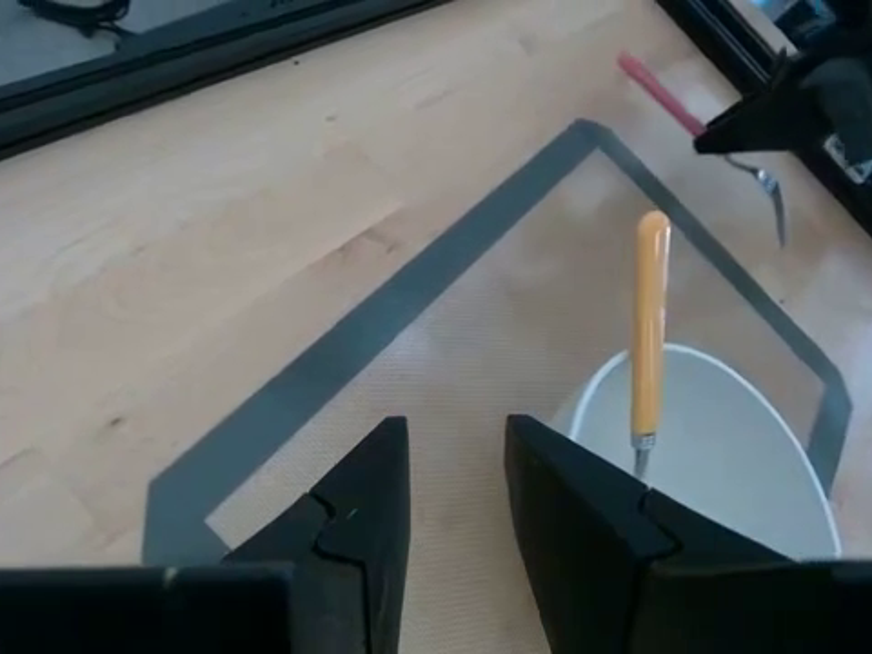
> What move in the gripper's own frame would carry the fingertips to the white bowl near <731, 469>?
15.7 cm right; 11.0 cm down; 15.8 cm forward
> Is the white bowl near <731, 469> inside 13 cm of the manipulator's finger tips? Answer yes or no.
no
